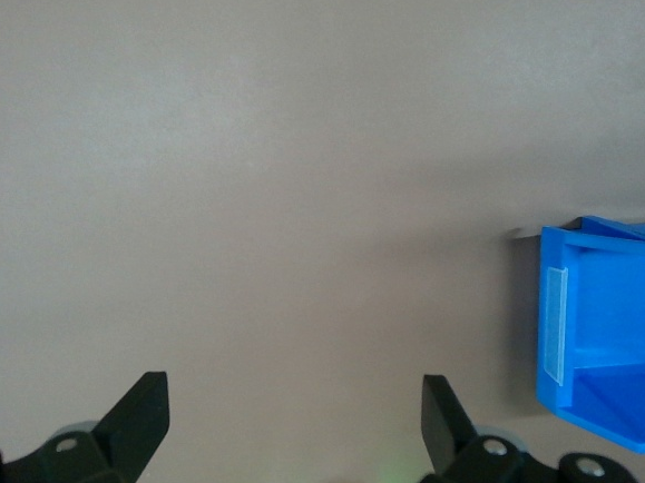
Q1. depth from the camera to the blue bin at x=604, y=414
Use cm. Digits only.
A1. 53.3

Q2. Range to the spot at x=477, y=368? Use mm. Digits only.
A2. 615

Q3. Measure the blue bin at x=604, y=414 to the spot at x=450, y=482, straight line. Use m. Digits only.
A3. 0.575

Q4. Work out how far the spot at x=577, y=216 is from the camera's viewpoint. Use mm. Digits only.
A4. 563

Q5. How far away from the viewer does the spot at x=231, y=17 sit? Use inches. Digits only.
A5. 20.5

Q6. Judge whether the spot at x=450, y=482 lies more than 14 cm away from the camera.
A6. no

